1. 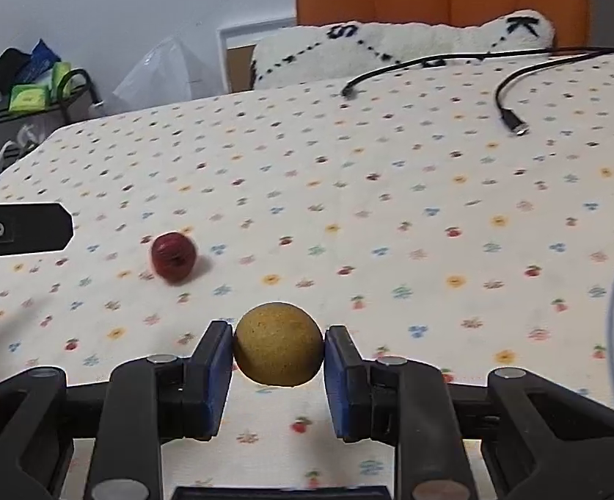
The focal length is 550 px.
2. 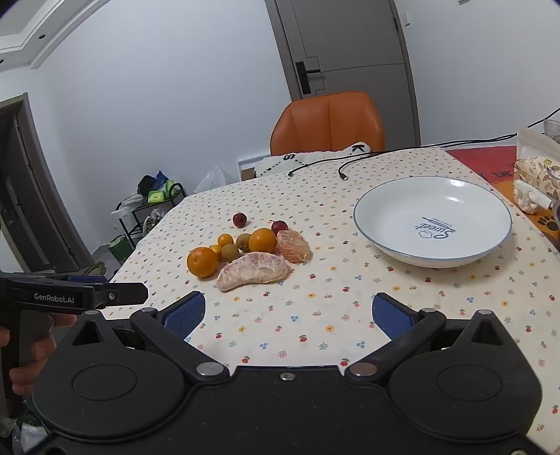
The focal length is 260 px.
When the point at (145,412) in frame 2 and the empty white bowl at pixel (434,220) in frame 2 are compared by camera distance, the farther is the empty white bowl at pixel (434,220) in frame 2.
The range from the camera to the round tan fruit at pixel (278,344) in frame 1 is 5.2 inches.
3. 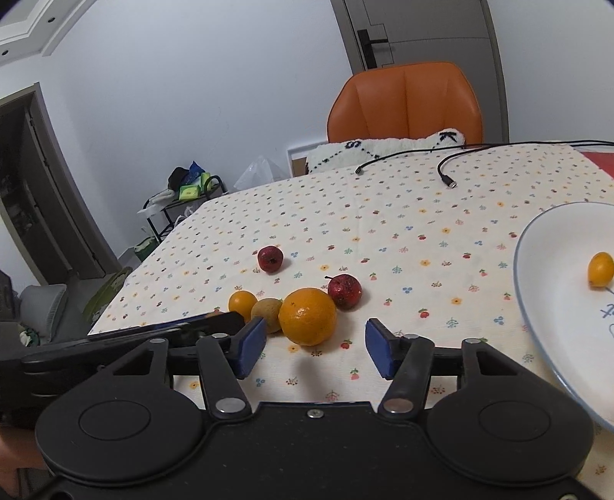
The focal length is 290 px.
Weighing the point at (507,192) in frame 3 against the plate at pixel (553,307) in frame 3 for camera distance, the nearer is the plate at pixel (553,307) in frame 3.
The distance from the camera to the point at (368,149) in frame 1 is 14.1 inches.
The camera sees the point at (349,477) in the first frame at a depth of 7.0 inches.
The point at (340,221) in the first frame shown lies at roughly 11.7 inches from the camera.
